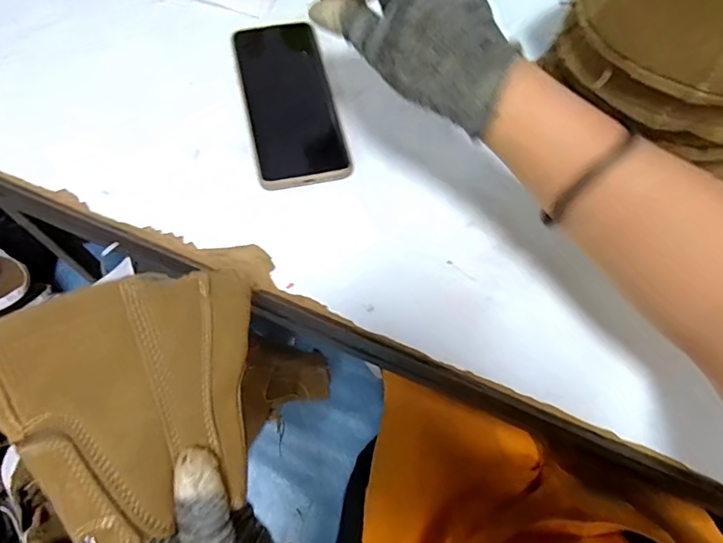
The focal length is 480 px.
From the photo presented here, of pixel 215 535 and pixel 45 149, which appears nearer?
pixel 215 535

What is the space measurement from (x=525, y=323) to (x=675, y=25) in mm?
201

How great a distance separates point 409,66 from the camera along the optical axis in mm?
285

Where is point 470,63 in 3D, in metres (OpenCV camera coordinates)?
(0.059, -0.114, 0.274)

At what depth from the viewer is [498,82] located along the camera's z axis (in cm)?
27.7

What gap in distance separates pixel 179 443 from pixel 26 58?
0.400 meters

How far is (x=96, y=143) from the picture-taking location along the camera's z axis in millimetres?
394

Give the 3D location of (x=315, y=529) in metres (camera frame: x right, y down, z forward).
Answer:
(-0.100, 0.549, 1.007)

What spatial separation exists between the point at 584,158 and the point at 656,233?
0.183ft

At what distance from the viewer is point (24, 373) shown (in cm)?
21.2

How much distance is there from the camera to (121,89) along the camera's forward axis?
16.56 inches

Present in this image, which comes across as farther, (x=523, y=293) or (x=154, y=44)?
(x=154, y=44)

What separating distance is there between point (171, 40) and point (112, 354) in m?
0.343

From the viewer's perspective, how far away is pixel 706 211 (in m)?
0.256

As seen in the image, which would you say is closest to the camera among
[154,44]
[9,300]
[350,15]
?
[350,15]

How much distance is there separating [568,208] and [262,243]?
211mm

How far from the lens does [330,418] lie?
1.089 m

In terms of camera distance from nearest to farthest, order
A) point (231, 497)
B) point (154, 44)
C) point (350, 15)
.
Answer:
point (231, 497)
point (350, 15)
point (154, 44)

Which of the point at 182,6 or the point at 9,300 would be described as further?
the point at 9,300

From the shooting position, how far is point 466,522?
1.541ft

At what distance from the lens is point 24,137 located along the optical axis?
39.0 centimetres

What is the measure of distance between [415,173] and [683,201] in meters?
0.199

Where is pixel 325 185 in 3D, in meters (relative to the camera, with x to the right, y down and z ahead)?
(-0.029, -0.068, 0.388)
